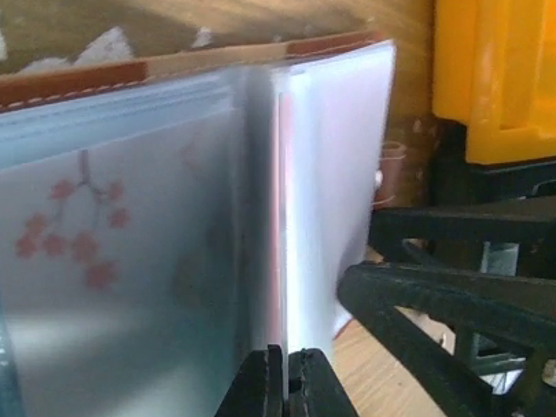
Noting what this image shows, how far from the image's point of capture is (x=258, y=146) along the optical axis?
0.367 ft

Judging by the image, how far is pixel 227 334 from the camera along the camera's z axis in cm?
12.2

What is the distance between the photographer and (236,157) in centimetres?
11.0

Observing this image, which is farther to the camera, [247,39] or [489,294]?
[489,294]

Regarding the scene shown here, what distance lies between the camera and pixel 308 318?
14.6 cm

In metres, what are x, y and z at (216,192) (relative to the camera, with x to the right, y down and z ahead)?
(-0.012, -0.003, 0.107)

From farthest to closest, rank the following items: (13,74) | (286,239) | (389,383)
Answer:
(389,383), (286,239), (13,74)

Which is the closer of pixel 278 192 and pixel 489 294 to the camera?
pixel 278 192

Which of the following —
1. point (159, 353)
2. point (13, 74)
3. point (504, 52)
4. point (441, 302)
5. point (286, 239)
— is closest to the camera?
point (13, 74)

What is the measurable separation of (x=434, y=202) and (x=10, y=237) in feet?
0.71

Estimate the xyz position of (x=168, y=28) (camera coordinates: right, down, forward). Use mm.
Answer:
(-21, -34, 101)

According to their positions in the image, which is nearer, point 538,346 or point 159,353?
point 159,353

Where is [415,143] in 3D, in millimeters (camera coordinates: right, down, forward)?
(60, -29, 236)

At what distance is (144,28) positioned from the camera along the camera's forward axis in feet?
0.32

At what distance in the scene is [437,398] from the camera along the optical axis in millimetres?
164

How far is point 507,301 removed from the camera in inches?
5.51

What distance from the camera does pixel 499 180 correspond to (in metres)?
0.22

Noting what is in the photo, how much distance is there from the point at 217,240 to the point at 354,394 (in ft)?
0.47

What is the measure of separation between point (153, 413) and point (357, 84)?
0.09m

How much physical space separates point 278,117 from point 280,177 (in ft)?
0.04

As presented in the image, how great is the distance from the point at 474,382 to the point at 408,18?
13.2 centimetres

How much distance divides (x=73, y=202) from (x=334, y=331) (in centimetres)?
11.3

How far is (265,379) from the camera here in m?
0.08
